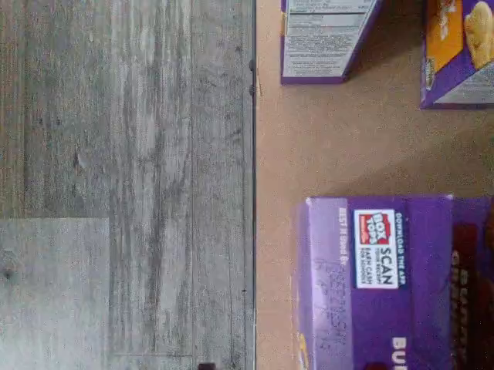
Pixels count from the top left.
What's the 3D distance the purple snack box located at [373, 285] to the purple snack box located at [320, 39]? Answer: 0.163 metres
